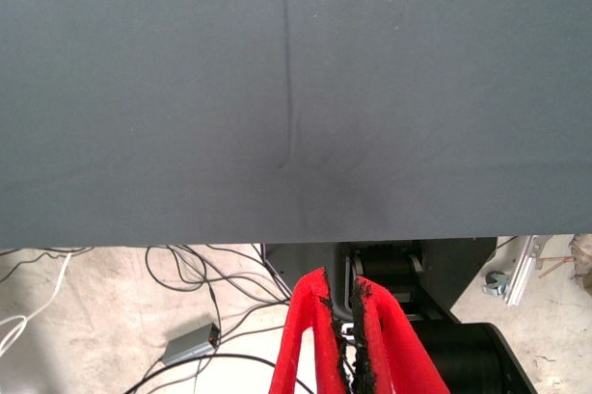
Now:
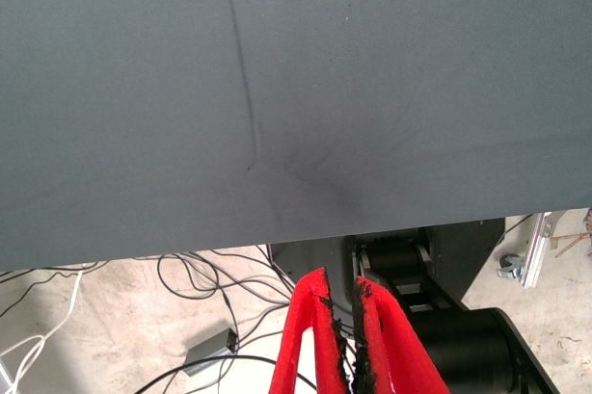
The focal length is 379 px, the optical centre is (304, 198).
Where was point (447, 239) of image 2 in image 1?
[440, 251]
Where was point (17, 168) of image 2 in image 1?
[45, 144]
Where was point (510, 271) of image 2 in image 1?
[495, 288]
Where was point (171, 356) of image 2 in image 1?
[150, 347]
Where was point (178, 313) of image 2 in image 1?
[162, 304]
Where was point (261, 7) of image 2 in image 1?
[314, 7]
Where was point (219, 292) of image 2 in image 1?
[205, 286]
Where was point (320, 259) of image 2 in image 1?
[313, 261]
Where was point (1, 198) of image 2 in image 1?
[24, 174]
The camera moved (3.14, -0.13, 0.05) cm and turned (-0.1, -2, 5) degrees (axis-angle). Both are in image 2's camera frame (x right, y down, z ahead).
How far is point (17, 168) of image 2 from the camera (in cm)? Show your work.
Match in image 1: (45, 144)
Lens distortion: small
Corrected for the turn = (45, 144) rotated by (0.1, 2, -5) degrees = (60, 166)
Parallax in x = 60 - 17 = 43 px
Pixels from centre = 60 - 304 = -244 px
Depth = (focal length * move right - pixels from centre * move ahead) / parallax = (379 * 3.14 - (-244) * 0.05) / 43 = (1190.06 - (-12.2)) / 43 = 1202.26 / 43 = 28.0 cm
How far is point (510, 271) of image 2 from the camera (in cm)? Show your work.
Match in image 1: (495, 288)
Lens distortion: small
Corrected for the turn = (495, 288) rotated by (0.1, 2, -5) degrees = (519, 271)
Parallax in x = 519 - 510 = 9 px, too small to triangulate
Estimated depth ≈ 139.5 cm
